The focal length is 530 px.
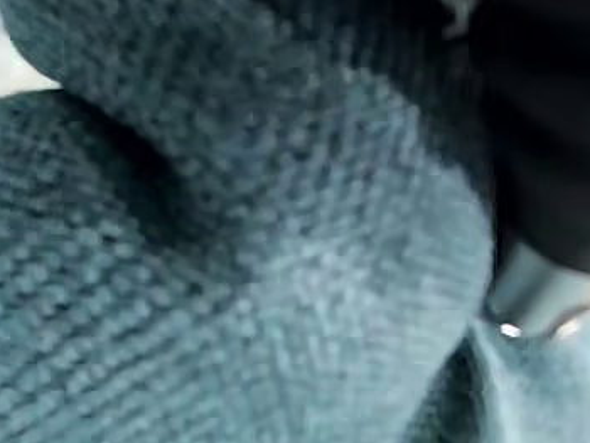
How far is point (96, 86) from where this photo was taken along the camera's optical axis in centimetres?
6.9

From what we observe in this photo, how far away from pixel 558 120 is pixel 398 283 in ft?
0.10

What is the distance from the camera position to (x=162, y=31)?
65 mm

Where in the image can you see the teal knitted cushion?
(187,305)

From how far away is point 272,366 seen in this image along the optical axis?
6.8 centimetres

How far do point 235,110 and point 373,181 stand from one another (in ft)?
0.06

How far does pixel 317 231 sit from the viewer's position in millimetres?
66

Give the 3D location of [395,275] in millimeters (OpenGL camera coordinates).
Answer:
(13, -7, -69)

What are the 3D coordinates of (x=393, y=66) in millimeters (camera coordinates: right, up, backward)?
(12, 19, -64)

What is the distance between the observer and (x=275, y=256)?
0.07 m

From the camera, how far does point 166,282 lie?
0.210ft

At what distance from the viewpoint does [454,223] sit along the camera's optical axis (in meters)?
0.07

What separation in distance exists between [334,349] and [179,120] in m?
0.03

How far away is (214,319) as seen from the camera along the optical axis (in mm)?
65

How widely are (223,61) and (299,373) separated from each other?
3.9cm
